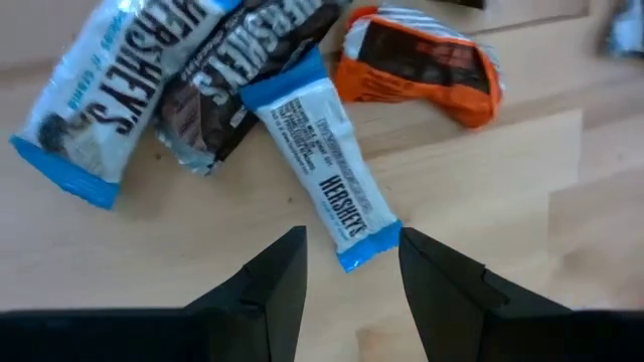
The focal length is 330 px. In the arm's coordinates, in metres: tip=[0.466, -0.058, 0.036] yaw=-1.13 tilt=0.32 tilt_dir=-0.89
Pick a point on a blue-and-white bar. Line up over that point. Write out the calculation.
Blue-and-white bar: pixel (321, 180)
Where the gripper would land: (329, 213)
Error right in the picture ≈ -0.003 m
Error up in the picture ≈ 0.014 m
Picture right, in the arm's axes = (cos(yaw), sin(yaw)) = (cos(-1.13), sin(-1.13)) = (0.427, -0.904)
Picture up, in the arm's axes = (-sin(yaw), cos(yaw)) = (0.904, 0.427)
Move = error right × picture right + error up × picture up = -0.003 × (0.427, -0.904) + 0.014 × (0.904, 0.427) = (0.011, 0.009) m
Goal = tip + move = (0.466, -0.058) + (0.011, 0.009) = (0.477, -0.049) m
Length of the move = √(0.011² + 0.009²) = 0.014 m
Lined up before the move (within 0.02 m)? 0.014 < 0.02, so yes
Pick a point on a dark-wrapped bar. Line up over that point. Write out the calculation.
Dark-wrapped bar: pixel (242, 74)
Where the gripper would land: (329, 213)
Error right in the picture ≈ -0.031 m
Error up in the picture ≈ 0.053 m
Picture right, in the arm's axes = (cos(yaw), sin(yaw)) = (cos(-1.13), sin(-1.13)) = (0.427, -0.904)
Picture up, in the arm's axes = (-sin(yaw), cos(yaw)) = (0.904, 0.427)
Move = error right × picture right + error up × picture up = -0.031 × (0.427, -0.904) + 0.053 × (0.904, 0.427) = (0.035, 0.051) m
Goal = tip + move = (0.466, -0.058) + (0.035, 0.051) = (0.501, -0.007) m
Length of the move = √(0.035² + 0.051²) = 0.062 m
Lined up before the move (within 0.02 m)? 0.062 ≥ 0.02, so no
